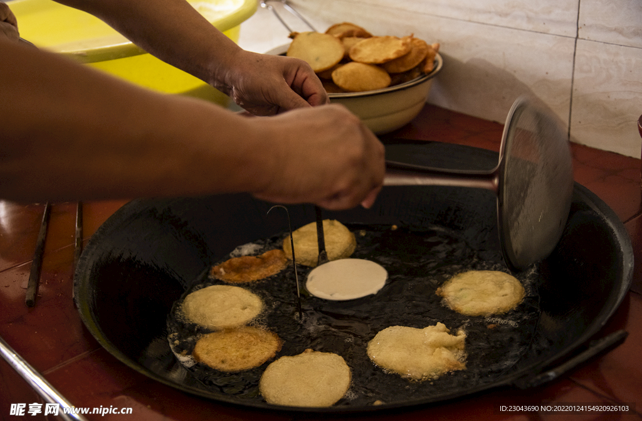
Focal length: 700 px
Input: If you stretched a string from the surface at column 429, row 257 straight to the pale dough round at column 419, row 351, how long would it be?
Output: 179 mm
Input: If you measured from the camera, would the wooden chopstick at column 37, row 260 or the pale dough round at column 419, row 351 be closer?
Output: the pale dough round
Input: So how far away from us is the metal bowl in this picture?
Output: 1013 mm
Input: Looking at this photo, what's the depth of the surface at column 301, row 325?
Output: 778 mm
